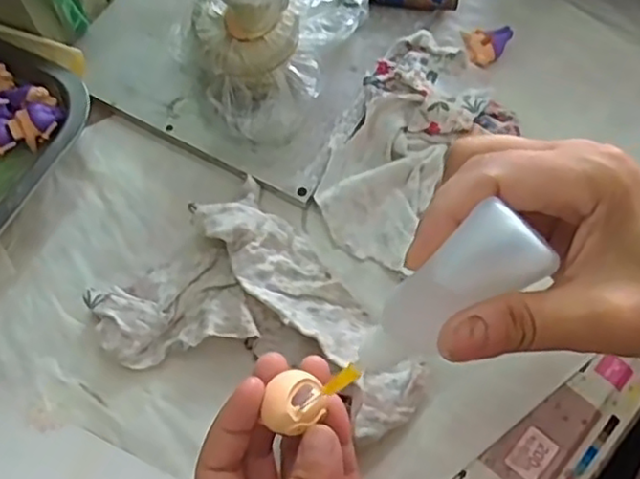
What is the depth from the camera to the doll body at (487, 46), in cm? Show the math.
Edge pixels: (461, 35), (513, 35)
Actual size across the view: about 3.3 cm
Apparent size = 513 - 461 = 52 px
Focal length: about 640 px
Depth = focal length * actual size / apparent size = 640 * 3.3 / 52 = 40.6 cm
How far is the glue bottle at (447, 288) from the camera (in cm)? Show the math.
Edge pixels: (512, 209), (327, 394)
Actual size across the view: about 9.6 cm
Apparent size = sqrt((512 - 327)^2 + (394 - 209)^2) = 262 px
Depth = focal length * actual size / apparent size = 640 * 9.6 / 262 = 23.5 cm
